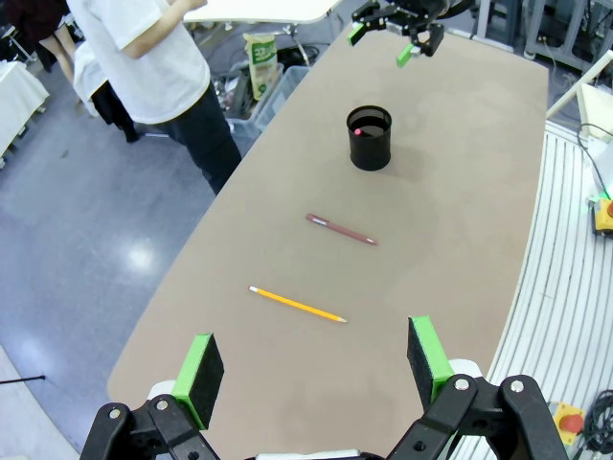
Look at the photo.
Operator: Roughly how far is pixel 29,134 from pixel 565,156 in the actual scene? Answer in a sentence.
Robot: The actual distance between pixel 29,134 and pixel 565,156 is close to 439 cm.
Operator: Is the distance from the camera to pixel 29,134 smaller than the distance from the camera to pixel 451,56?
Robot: No
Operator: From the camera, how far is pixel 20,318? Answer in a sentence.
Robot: The range from the camera to pixel 20,318 is 182 cm.
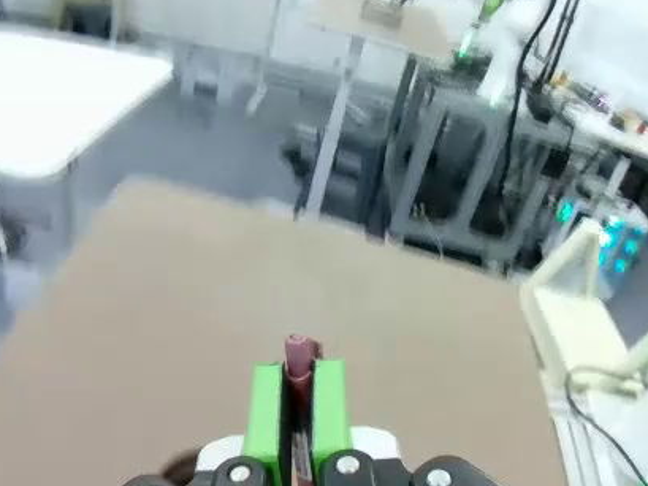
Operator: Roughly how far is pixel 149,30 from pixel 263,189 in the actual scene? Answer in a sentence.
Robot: The actual distance between pixel 149,30 and pixel 263,189 is close to 218 cm.
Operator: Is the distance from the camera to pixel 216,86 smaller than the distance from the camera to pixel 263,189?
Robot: No
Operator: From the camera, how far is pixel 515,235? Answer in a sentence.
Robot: The range from the camera to pixel 515,235 is 259 cm.
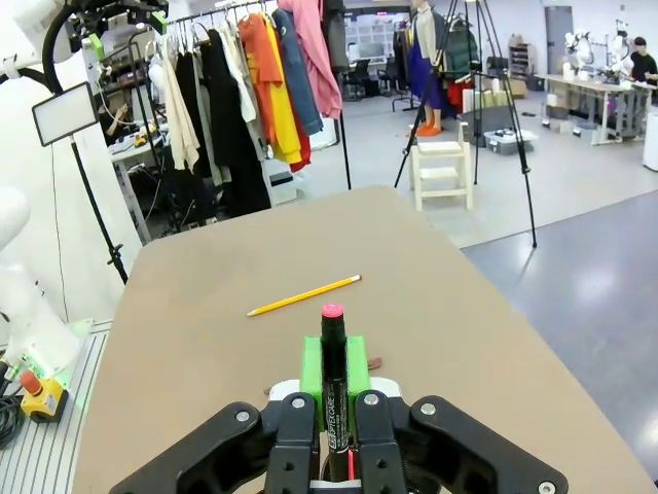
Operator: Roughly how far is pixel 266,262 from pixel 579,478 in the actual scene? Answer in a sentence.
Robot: The actual distance between pixel 266,262 and pixel 579,478 is close to 57 cm.
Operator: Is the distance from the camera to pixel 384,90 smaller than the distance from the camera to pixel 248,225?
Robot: No
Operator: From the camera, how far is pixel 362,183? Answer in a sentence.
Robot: The range from the camera to pixel 362,183 is 329 cm.
